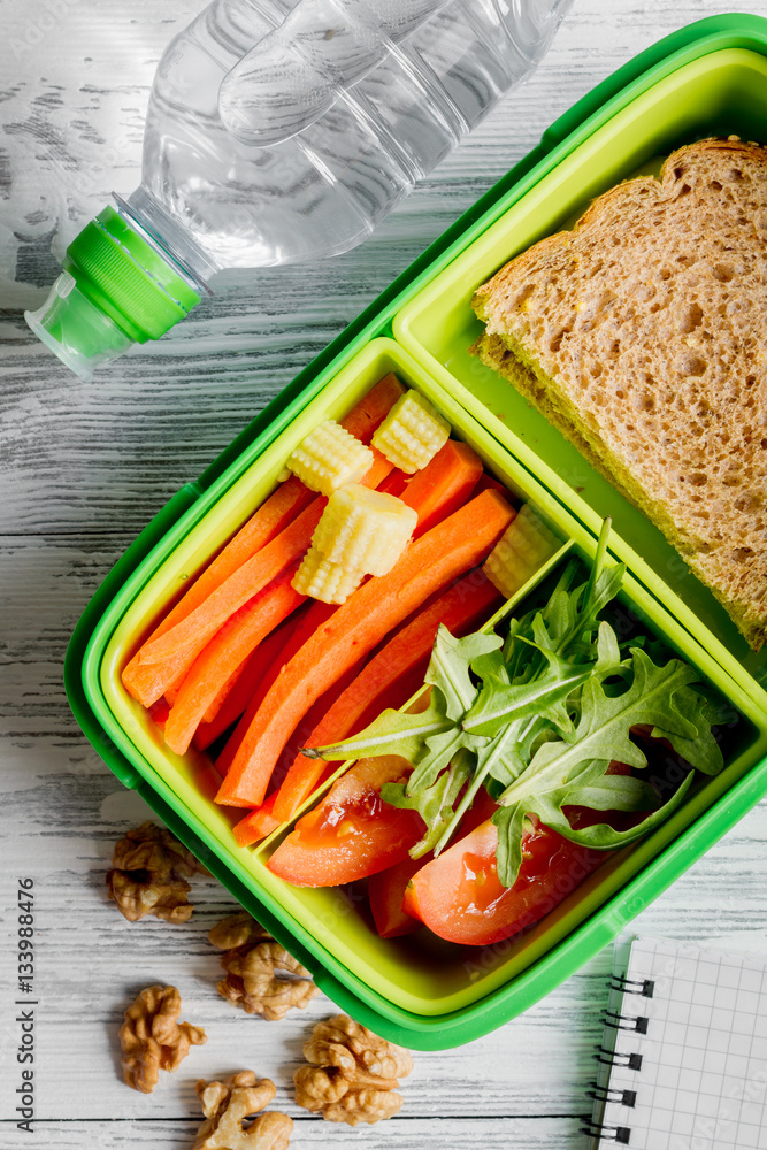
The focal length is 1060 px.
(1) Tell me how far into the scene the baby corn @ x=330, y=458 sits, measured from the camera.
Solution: 23.9 cm
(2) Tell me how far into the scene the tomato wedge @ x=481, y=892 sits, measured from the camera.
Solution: 24.9 cm
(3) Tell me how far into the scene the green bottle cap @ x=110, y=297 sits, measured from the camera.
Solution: 24.1 cm
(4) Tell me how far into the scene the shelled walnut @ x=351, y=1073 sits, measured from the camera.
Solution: 27.6 cm
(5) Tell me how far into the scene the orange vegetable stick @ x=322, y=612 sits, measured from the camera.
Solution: 25.2 cm
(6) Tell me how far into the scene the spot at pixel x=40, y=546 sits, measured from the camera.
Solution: 28.3 cm
